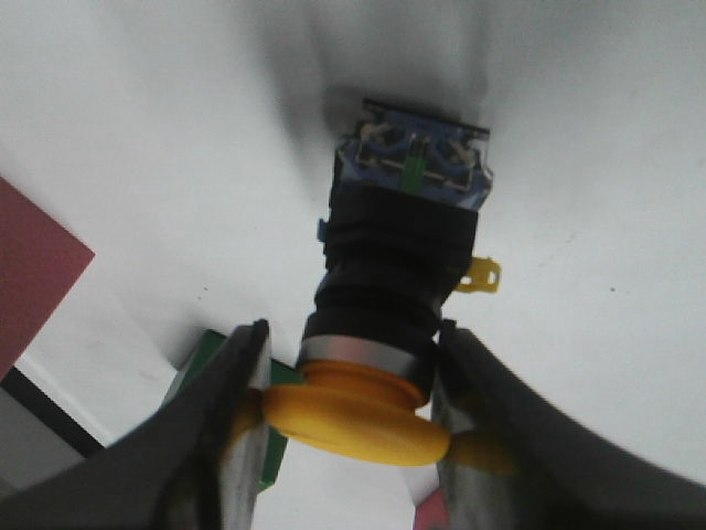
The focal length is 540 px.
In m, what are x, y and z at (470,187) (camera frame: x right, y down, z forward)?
(0.026, -0.012, 0.121)

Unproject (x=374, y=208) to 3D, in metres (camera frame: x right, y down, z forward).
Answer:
(0.004, -0.007, 0.116)

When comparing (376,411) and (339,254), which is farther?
(339,254)

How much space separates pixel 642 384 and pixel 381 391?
0.455ft

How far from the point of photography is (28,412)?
31.4cm

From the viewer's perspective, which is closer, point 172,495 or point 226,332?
point 172,495

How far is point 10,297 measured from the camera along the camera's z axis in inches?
6.96

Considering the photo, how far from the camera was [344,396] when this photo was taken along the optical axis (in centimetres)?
9.3

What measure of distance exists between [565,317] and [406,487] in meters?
0.169

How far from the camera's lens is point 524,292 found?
0.178 meters

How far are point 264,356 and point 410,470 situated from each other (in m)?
0.201

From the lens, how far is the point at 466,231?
4.60 inches

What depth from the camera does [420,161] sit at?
0.401 feet

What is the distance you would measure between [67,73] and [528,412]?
6.09 inches

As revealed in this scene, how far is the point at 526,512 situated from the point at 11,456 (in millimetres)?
320

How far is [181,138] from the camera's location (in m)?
0.167

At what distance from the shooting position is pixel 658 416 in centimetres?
20.8

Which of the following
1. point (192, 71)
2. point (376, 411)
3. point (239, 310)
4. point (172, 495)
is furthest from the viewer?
point (239, 310)

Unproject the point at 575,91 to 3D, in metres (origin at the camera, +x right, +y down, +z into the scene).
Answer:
(0.052, -0.035, 0.128)

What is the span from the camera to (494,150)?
144 millimetres

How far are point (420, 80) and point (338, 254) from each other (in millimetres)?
49

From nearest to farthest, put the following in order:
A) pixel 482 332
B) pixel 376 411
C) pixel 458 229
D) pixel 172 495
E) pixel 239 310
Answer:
pixel 172 495
pixel 376 411
pixel 458 229
pixel 482 332
pixel 239 310

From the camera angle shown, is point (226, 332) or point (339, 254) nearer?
point (339, 254)
